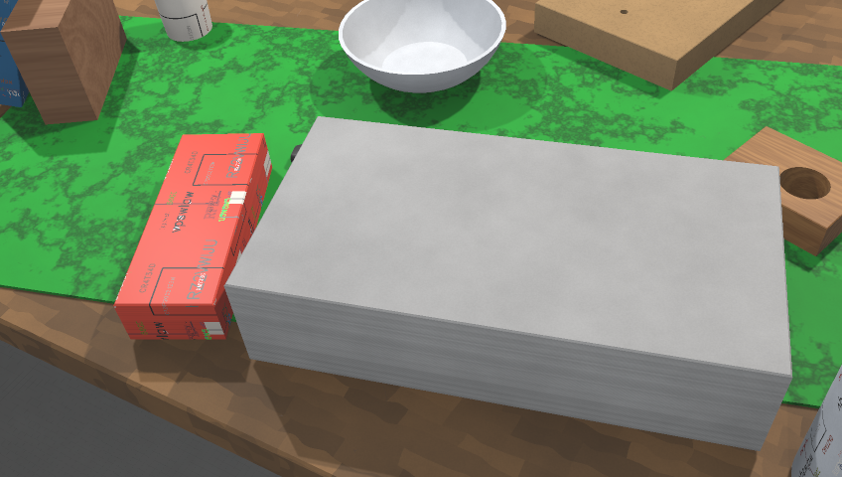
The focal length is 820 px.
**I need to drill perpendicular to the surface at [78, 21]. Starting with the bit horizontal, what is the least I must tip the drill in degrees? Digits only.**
0

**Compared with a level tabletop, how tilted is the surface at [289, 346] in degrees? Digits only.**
90

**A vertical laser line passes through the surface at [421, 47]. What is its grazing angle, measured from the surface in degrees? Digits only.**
89

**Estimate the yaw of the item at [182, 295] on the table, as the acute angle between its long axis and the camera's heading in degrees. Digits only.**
7

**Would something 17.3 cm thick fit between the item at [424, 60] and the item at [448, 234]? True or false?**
False

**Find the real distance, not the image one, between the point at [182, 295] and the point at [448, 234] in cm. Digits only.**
14.4

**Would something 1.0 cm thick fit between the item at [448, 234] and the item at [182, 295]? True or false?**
True

